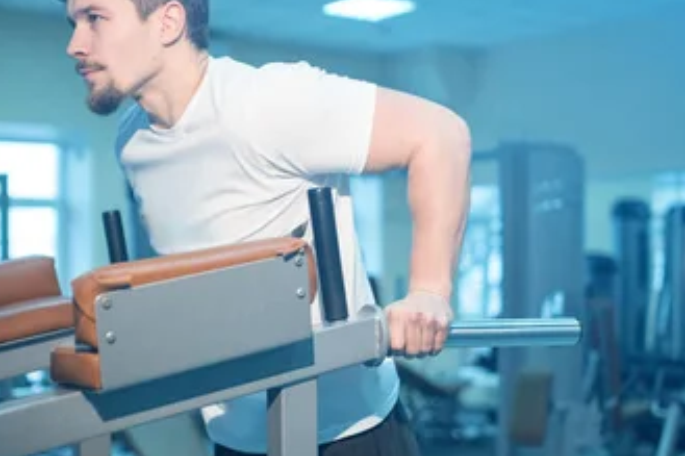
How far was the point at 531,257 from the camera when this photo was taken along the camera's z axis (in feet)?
15.2

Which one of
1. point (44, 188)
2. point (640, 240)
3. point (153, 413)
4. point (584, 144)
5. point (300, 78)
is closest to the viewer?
point (153, 413)

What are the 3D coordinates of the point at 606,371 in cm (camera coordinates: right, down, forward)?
(103, 57, 422)

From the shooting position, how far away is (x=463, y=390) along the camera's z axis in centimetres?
670

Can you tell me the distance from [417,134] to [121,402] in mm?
503

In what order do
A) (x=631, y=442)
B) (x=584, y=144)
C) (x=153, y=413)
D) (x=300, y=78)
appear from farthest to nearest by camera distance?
(x=584, y=144) → (x=631, y=442) → (x=300, y=78) → (x=153, y=413)

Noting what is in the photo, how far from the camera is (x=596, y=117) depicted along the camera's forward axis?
7.48m

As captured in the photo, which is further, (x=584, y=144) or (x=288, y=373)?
(x=584, y=144)

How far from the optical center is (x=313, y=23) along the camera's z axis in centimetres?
231

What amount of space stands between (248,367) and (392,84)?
58cm

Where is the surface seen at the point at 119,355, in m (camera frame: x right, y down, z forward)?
(-0.19, 0.11, 0.90)

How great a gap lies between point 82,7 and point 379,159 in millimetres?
389

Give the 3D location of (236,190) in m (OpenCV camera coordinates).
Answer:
(-0.13, -0.05, 1.31)

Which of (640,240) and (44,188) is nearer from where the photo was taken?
(44,188)

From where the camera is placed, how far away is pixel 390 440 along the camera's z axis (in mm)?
1379

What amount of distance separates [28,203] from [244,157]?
2.61 metres

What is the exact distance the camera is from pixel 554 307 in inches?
184

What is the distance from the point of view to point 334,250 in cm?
110

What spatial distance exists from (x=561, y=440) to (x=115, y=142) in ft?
8.86

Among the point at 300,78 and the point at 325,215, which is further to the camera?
the point at 300,78

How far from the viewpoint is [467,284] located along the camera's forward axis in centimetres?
553

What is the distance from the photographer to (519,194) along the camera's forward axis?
4.71m

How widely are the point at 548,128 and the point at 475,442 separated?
234cm
